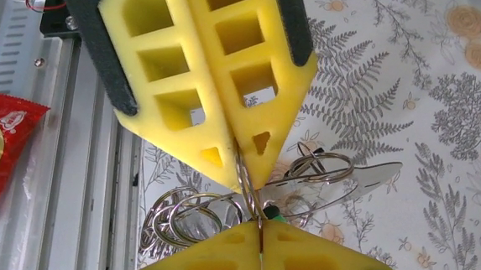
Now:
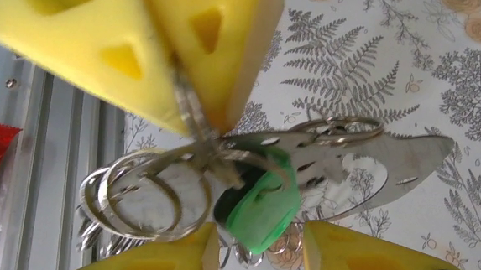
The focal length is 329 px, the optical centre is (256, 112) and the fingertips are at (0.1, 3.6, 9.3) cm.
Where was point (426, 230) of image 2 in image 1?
[404, 234]
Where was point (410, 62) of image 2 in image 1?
[410, 80]
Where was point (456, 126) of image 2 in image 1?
[443, 144]
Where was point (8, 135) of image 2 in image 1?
[38, 113]
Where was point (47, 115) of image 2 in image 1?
[71, 95]
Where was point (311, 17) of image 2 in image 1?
[324, 26]
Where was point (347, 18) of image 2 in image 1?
[357, 31]
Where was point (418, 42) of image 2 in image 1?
[420, 61]
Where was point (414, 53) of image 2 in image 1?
[415, 72]
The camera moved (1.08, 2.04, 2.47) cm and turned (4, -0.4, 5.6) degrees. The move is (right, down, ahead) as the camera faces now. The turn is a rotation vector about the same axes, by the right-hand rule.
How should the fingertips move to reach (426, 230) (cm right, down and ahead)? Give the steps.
Same point in image 1: (404, 234)
Lens distortion: small
With the camera's turn undone = (404, 234) rotated by (-4, 0.4, -5.6) degrees = (424, 245)
Disparity in y = 245 − 230 = 15 px
Pixels from centre = 245 − 112 = 133 px
Depth = (focal length × move down − pixels from centre × move ahead) ÷ disparity = (329 × 2.04 − 133 × 2.47) ÷ 15 = (671.16 − 328.51) ÷ 15 = 342.65 ÷ 15 = 22.8 cm
Right of the camera = (x − centre x) × depth ÷ focal length = (426 − 256) × 22.8 ÷ 329 = 11.8 cm
Down from the camera = (y − centre y) × depth ÷ focal length = (230 − 112) × 22.8 ÷ 329 = 8.2 cm
From the fingertips = (right, down, depth) − fingertips = (11.8, 8.2, 22.8) − (0.1, 3.6, 9.3) = (11.7, 4.6, 13.5) cm
Is that point where the fingertips would close? no
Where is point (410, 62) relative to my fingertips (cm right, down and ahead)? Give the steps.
Same point in image 1: (410, 80)
Lens distortion: small
With the camera's turn undone = (410, 80) rotated by (-4, 0.4, -5.6) degrees = (409, 88)
Disparity in y = 88 − 62 = 26 px
Pixels from centre = 88 − 112 = -24 px
Depth = (focal length × move down − pixels from centre × move ahead) ÷ disparity = (329 × 2.04 − (-24) × 2.47) ÷ 26 = (671.16 − (-59.28)) ÷ 26 = 730.44 ÷ 26 = 28.1 cm
Right of the camera = (x − centre x) × depth ÷ focal length = (410 − 256) × 28.1 ÷ 329 = 13.2 cm
Down from the camera = (y − centre y) × depth ÷ focal length = (62 − 112) × 28.1 ÷ 329 = -4.3 cm
From the fingertips = (right, down, depth) − fingertips = (13.2, -4.3, 28.1) − (0.1, 3.6, 9.3) = (13.1, -7.9, 18.8) cm
Is that point where the fingertips would close? no
